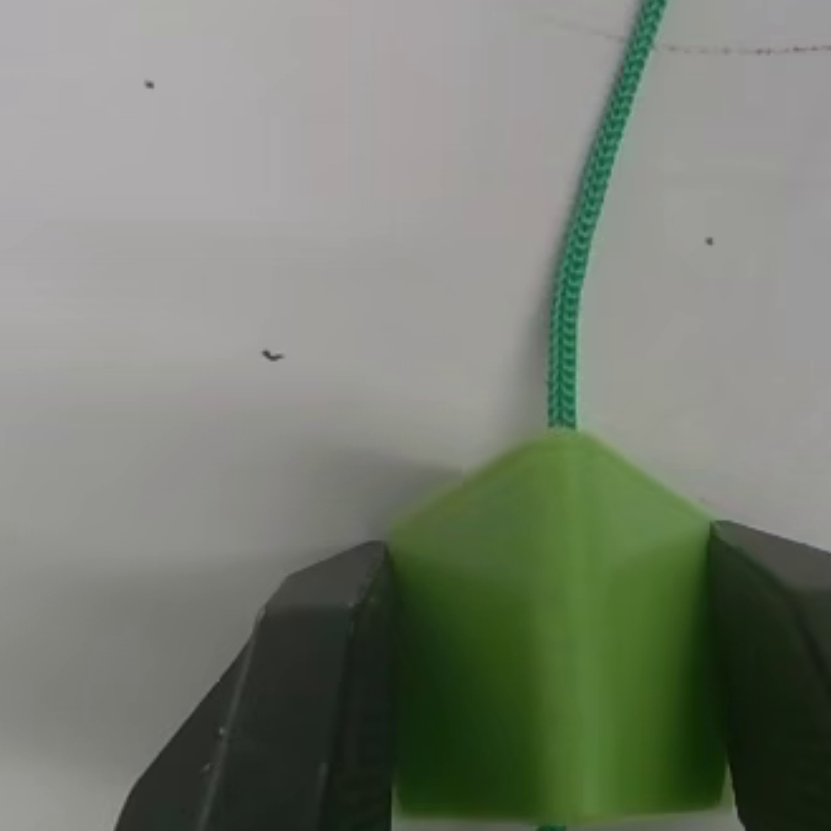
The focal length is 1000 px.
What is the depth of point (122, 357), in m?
0.112
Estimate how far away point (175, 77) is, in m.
0.114
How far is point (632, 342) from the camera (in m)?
0.110
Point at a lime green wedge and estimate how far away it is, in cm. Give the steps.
Location: (556, 635)
Edge pixels: (552, 430), (564, 824)
Span in the image = √((564 - 552)² + (824 - 430)²) = 394 px
Physical span ≈ 3.4 cm
Distance from the camera = focal length × physical span / span in the image = 1000 × 3.4 / 394 = 8.6 cm
